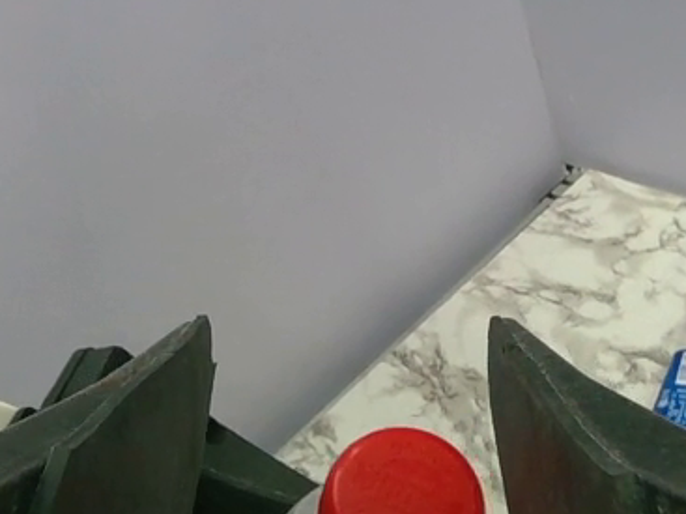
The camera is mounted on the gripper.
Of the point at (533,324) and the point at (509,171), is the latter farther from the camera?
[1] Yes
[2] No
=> [1]
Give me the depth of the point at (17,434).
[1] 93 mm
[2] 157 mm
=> [1]
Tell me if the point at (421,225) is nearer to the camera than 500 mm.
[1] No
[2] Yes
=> [1]
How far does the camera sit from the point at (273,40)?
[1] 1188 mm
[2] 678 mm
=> [2]
